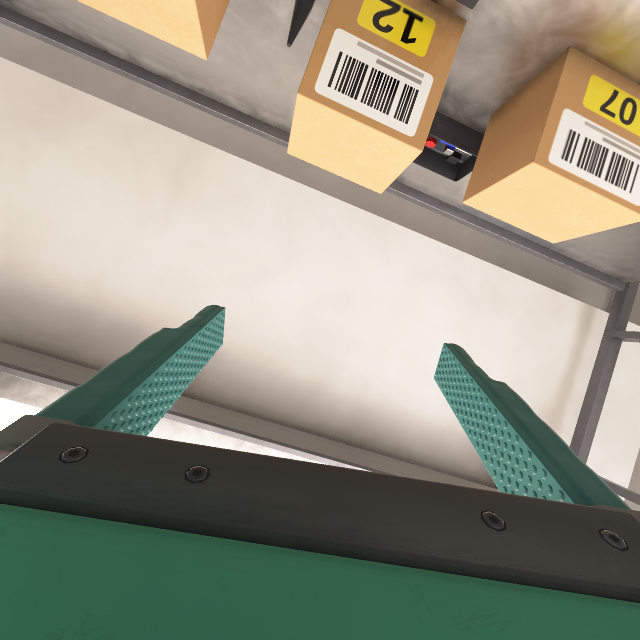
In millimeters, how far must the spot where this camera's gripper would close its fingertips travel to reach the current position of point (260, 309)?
1204

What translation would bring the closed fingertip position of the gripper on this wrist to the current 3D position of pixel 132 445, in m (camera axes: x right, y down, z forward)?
(-0.046, 0.012, -0.136)

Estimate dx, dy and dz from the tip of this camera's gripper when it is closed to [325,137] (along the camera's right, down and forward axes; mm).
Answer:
(2, -312, 360)

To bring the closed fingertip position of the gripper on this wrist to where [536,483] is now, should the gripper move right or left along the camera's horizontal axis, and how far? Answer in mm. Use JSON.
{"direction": "right", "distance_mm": 60}

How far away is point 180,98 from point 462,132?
0.756m

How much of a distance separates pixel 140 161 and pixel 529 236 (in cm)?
140.1

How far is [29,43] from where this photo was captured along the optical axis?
5.955 ft

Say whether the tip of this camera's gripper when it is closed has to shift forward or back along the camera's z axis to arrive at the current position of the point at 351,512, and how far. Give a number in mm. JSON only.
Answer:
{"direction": "back", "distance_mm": 143}

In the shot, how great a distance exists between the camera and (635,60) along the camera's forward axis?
0.507 m

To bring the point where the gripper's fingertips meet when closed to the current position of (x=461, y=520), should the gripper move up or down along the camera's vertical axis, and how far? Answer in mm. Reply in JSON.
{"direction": "down", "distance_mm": 25}

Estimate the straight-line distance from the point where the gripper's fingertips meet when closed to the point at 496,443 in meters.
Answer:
0.102

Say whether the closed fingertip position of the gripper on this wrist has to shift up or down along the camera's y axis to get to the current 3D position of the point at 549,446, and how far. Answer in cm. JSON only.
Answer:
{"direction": "down", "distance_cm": 2.8}

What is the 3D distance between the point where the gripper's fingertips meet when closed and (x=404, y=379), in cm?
135.5

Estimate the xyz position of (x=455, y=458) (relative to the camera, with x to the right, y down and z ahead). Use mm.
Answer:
(598, 611, 1535)

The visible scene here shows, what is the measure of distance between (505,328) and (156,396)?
1.706 meters

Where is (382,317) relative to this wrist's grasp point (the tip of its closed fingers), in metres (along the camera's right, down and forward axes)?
(0.258, -0.024, 1.266)

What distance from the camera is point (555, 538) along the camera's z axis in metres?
0.066

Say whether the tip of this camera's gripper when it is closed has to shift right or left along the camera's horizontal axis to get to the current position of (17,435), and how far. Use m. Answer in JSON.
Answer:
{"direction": "left", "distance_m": 0.078}

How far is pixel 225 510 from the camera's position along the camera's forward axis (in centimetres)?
6.1

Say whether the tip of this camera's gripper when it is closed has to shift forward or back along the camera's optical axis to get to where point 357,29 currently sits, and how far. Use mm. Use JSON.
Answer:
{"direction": "forward", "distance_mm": 294}
